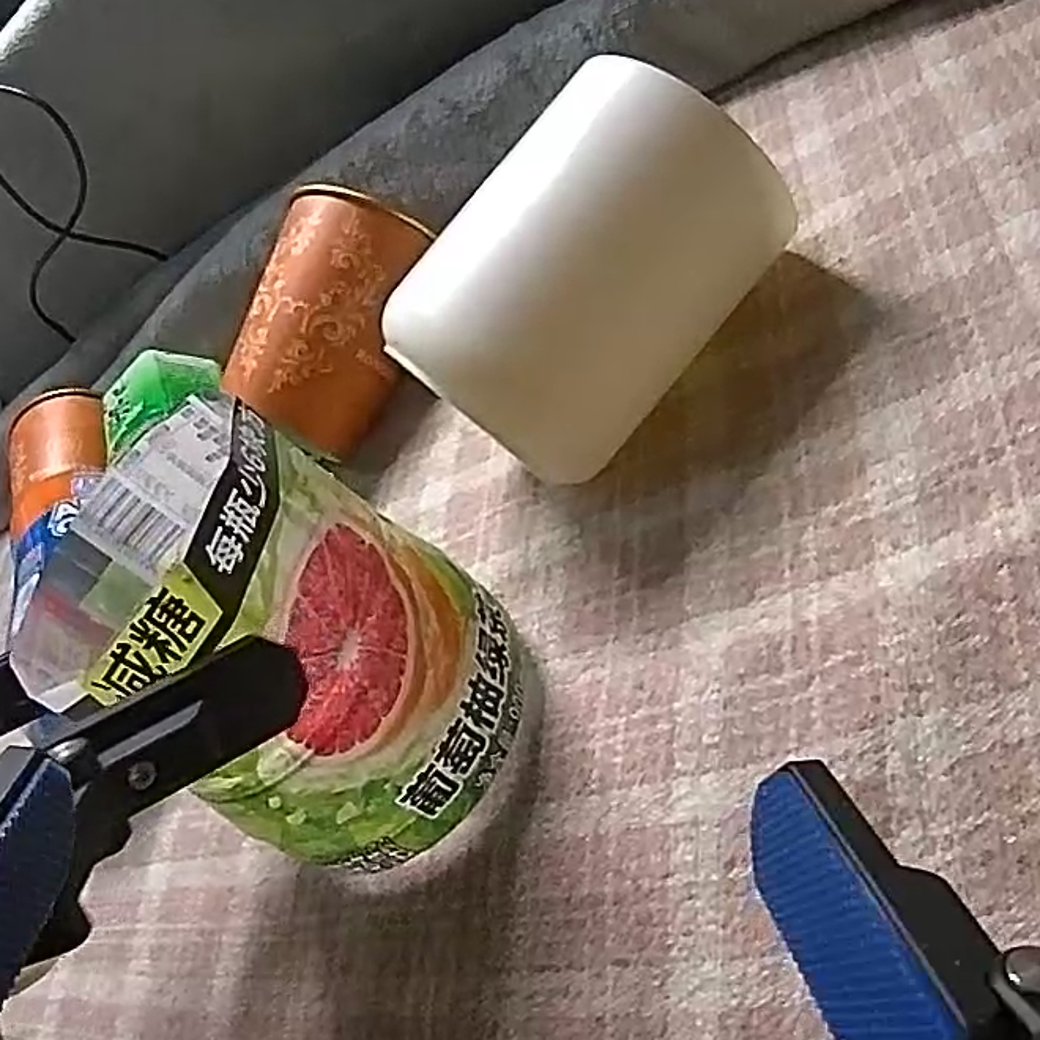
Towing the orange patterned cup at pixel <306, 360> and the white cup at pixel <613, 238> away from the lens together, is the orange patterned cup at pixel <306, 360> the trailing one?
No.
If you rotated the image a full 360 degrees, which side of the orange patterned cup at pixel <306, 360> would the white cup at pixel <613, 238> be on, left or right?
Right.
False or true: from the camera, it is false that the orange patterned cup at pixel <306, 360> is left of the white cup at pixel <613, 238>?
False.
